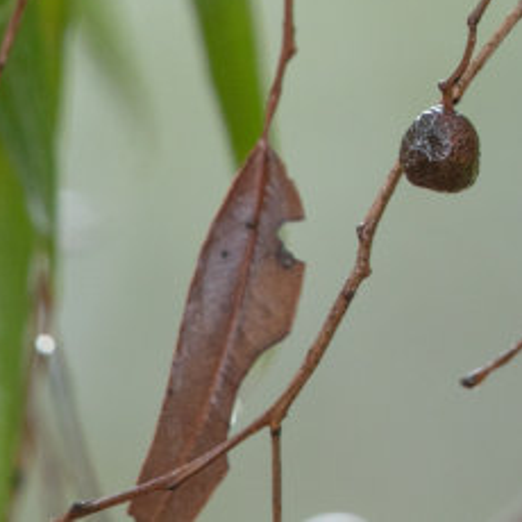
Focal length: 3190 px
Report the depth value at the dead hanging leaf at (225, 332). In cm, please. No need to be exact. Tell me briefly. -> It's about 25 centimeters away.
